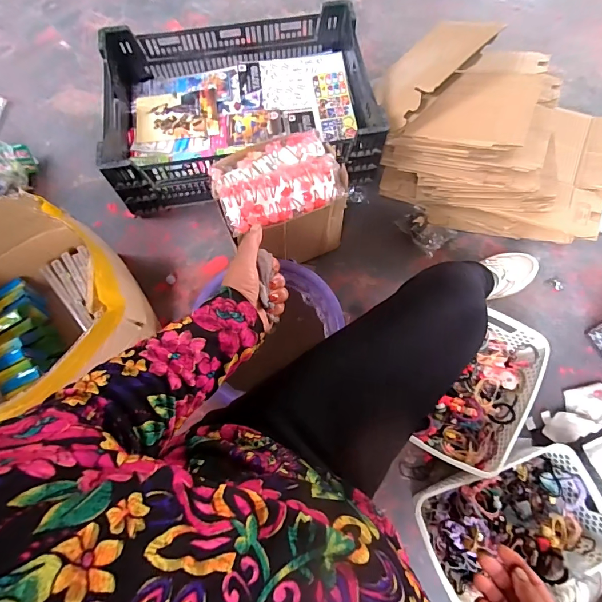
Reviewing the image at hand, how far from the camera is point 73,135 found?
1.016 m

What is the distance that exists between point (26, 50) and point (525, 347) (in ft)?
4.963

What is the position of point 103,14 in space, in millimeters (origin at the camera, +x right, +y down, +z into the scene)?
(-591, -858, 1140)

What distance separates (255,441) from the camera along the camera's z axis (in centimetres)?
40.0

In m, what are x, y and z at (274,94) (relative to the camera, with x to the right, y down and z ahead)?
(-0.067, -0.527, 0.982)

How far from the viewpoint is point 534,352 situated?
0.770 meters

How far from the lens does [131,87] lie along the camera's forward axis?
987mm

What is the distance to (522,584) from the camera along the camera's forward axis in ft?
1.250

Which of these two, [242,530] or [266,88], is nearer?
[242,530]

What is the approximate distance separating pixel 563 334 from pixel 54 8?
1.660 metres

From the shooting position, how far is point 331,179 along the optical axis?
28.22 inches

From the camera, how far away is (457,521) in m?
0.673

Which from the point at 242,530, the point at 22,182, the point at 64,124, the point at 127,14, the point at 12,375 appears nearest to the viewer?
the point at 242,530

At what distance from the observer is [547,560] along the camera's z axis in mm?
684

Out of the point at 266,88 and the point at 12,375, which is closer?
the point at 12,375

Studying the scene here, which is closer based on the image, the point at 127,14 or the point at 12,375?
the point at 12,375

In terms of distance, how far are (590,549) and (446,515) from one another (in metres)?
0.247

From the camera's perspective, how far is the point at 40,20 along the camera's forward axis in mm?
1136

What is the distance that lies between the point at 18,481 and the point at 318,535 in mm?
148

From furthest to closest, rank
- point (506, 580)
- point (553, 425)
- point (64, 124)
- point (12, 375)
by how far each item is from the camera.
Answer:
point (64, 124) → point (553, 425) → point (12, 375) → point (506, 580)

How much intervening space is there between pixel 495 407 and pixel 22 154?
121.3cm

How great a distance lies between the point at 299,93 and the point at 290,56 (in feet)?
0.453

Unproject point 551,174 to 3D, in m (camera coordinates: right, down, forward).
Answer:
(0.555, -0.282, 0.859)
